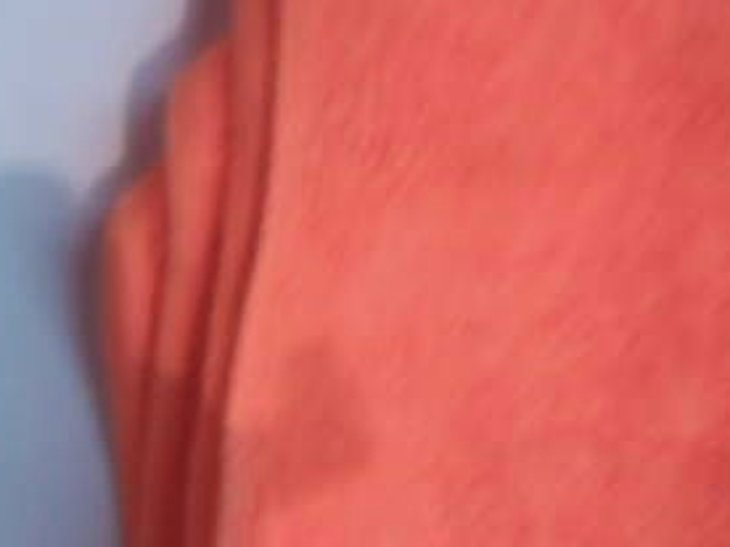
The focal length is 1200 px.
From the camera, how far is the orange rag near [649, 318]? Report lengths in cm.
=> 18 centimetres
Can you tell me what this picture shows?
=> It's a blurry close-up of a reddish-orange fabric with folded layers along its left side, against a pale bluish background.
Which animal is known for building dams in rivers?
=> Beavers are known for building dams.
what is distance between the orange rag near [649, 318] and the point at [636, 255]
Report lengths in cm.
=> 1 centimetre
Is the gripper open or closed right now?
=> Can't tell; no gripper is visible.
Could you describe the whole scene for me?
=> A coral-red piece of cloth fills most of the view, with several folds stacked along its left side and a darker shadowy patch near the bottom. To the left is a blurry, pale blue-grey background.
